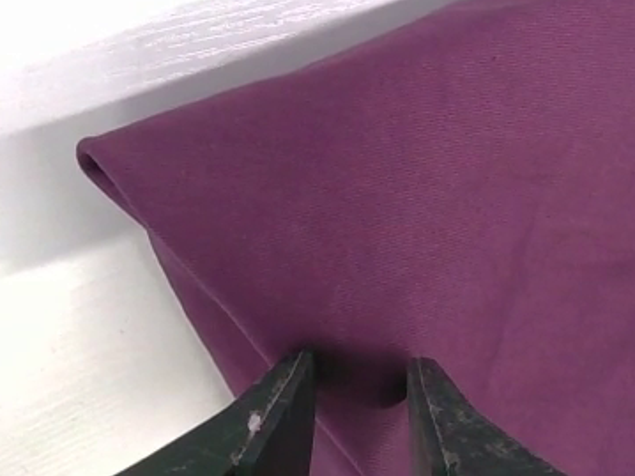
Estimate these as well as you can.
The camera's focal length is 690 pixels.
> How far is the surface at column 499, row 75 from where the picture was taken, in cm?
17.4 cm.
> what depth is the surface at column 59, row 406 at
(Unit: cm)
19.5 cm.
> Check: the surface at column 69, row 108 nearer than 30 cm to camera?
Yes.
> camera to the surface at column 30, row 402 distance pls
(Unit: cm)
19.1 cm.
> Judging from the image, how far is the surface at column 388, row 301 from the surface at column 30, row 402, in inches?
4.0 in.
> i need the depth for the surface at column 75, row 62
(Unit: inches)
6.6 in.
